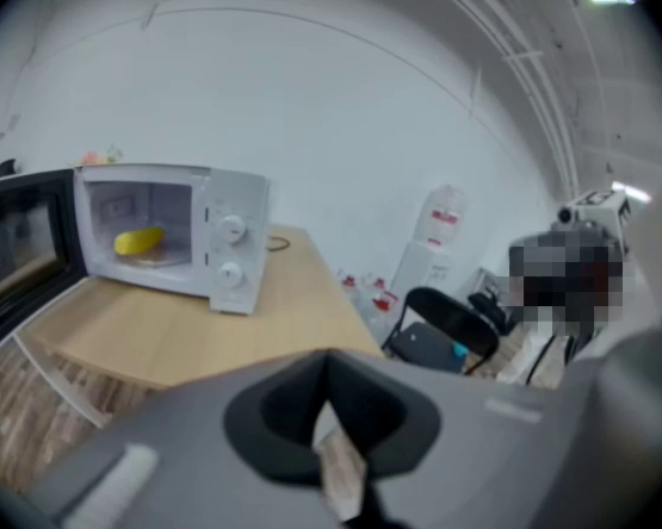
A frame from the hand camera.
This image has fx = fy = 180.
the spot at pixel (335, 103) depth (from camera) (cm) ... 84.4
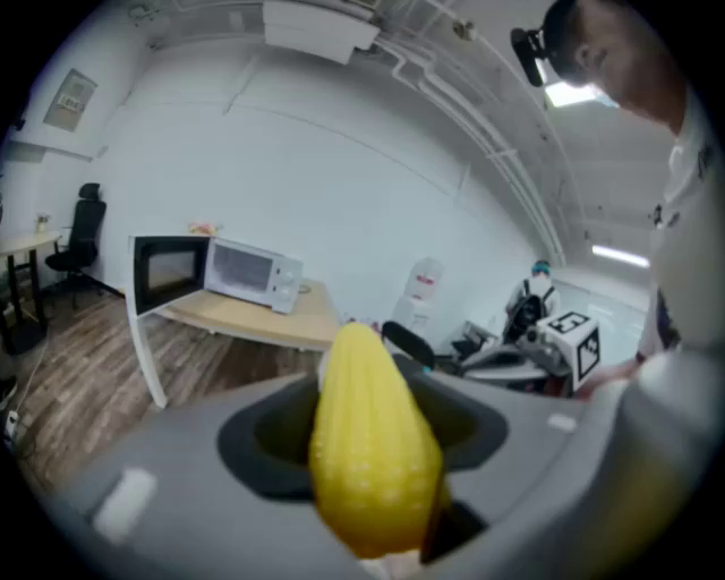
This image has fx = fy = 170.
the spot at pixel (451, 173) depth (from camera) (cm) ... 168.0
